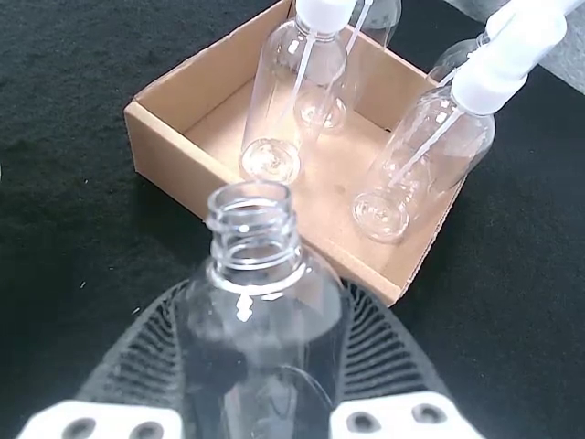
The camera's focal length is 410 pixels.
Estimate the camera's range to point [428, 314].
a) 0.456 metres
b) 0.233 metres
b

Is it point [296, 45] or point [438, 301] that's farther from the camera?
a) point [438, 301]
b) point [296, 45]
a

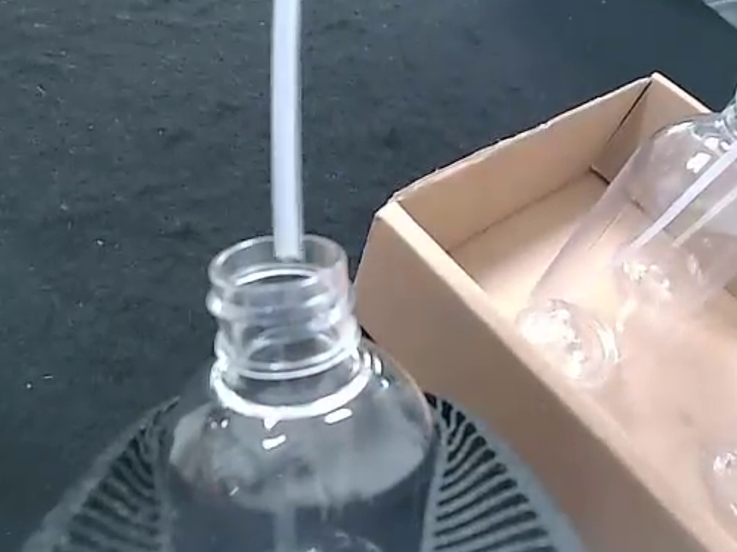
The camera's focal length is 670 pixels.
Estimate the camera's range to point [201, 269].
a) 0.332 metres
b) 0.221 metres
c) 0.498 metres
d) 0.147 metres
b

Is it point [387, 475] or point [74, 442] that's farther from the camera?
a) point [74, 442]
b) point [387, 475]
a

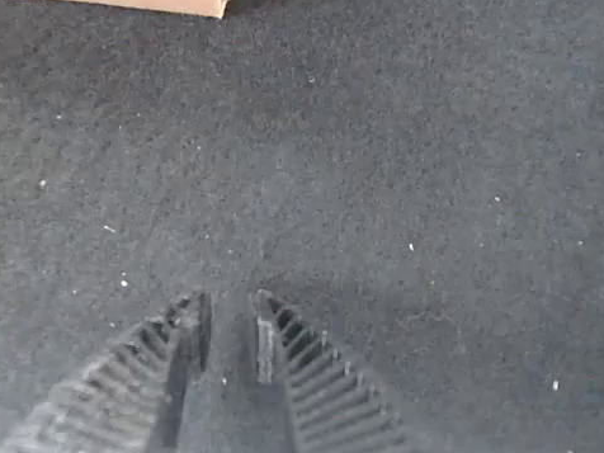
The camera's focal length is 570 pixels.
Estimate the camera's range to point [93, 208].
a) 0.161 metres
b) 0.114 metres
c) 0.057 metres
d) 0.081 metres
a

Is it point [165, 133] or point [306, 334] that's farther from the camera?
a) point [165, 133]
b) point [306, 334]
a

